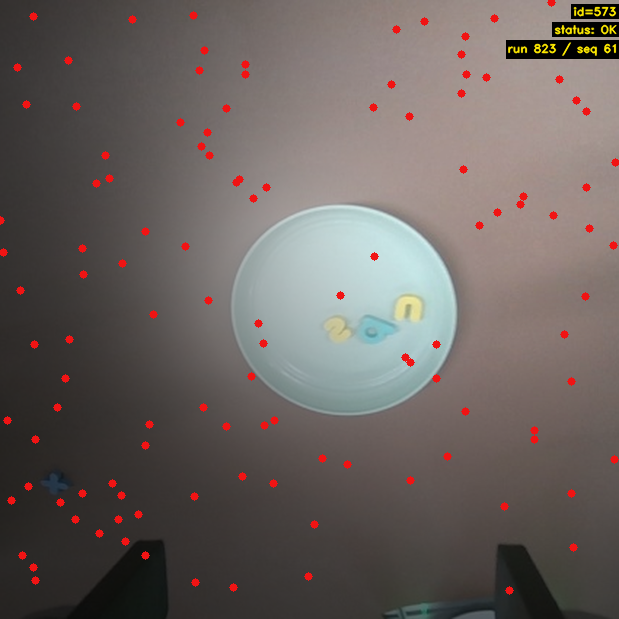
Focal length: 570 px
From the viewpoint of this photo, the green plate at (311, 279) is 507 mm away.
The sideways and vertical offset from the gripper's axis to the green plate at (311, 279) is 41 mm to the left and 85 mm up.
